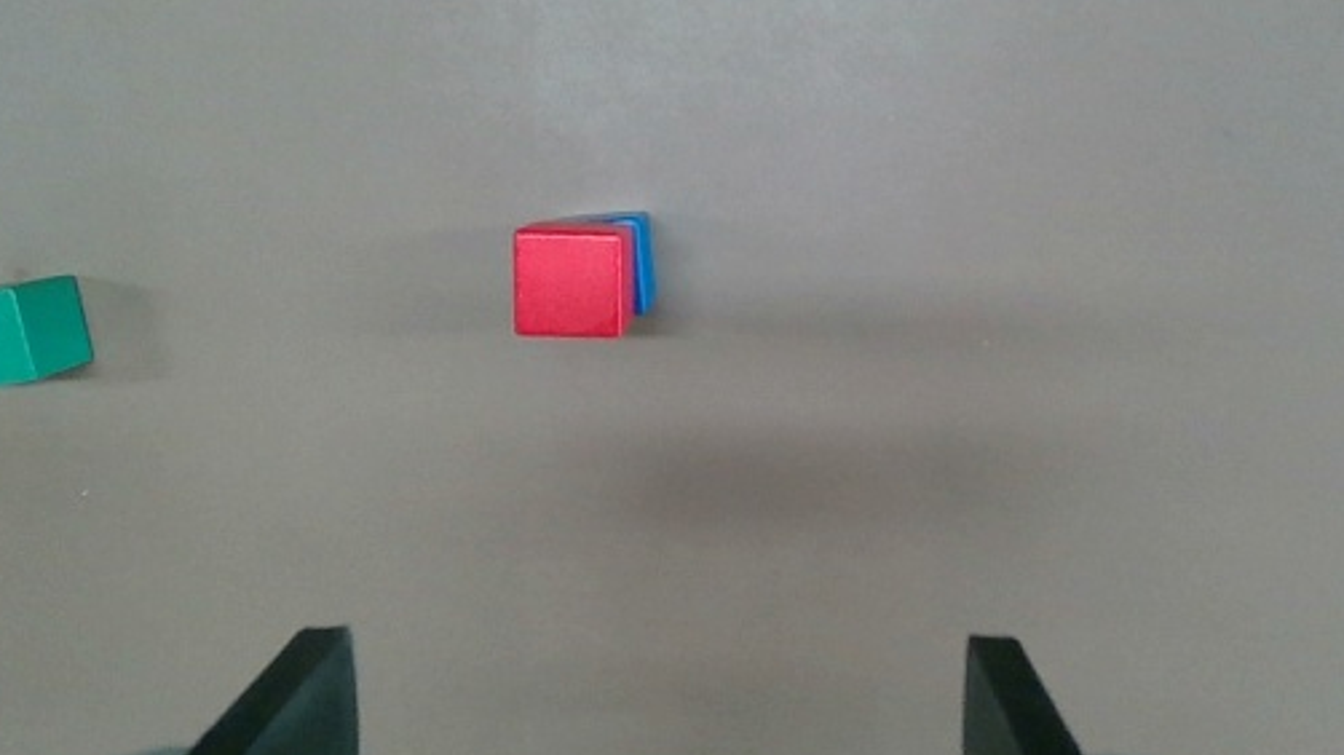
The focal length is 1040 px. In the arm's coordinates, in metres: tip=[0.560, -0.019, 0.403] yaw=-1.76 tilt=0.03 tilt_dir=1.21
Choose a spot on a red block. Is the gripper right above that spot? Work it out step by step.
Red block: pixel (574, 269)
Where the gripper would land: (730, 306)
Error right in the picture ≈ -0.067 m
Error up in the picture ≈ 0.032 m
Picture right, in the arm's axes = (cos(yaw), sin(yaw)) = (cos(-1.76), sin(-1.76)) = (-0.188, -0.982)
Picture up, in the arm's axes = (-sin(yaw), cos(yaw)) = (0.982, -0.188)
Move = error right × picture right + error up × picture up = -0.067 × (-0.188, -0.982) + 0.032 × (0.982, -0.188) = (0.044, 0.060) m
Target = tip + move = (0.560, -0.019) + (0.044, 0.060) = (0.604, 0.041) m
Distance to move = √(0.044² + 0.060²) = 0.074 m
Lined up (within 0.02 m)? 0.074 ≥ 0.02, so no
